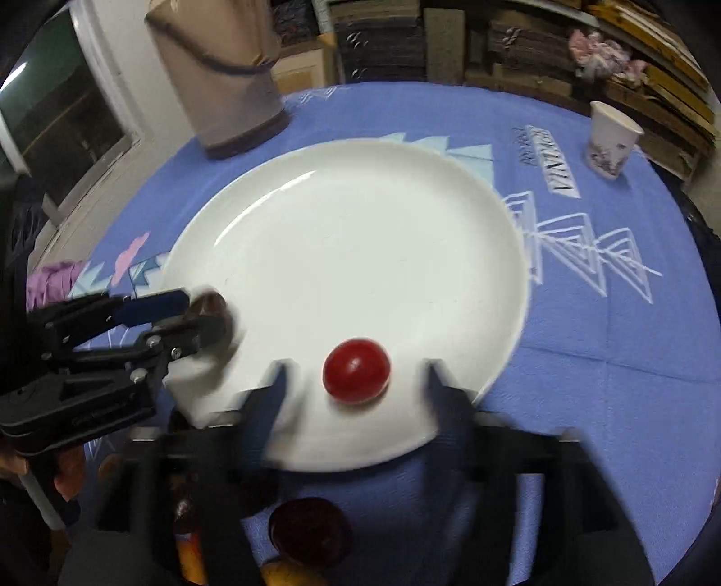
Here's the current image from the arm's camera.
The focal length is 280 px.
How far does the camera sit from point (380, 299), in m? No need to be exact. Approximately 0.17m.
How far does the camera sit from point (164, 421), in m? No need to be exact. Approximately 0.15m.
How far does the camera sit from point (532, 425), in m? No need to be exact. Approximately 0.12m.
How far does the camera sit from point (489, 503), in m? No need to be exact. Approximately 0.04m.
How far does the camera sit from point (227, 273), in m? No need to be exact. Approximately 0.21m.
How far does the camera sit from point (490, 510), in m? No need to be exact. Approximately 0.04m.
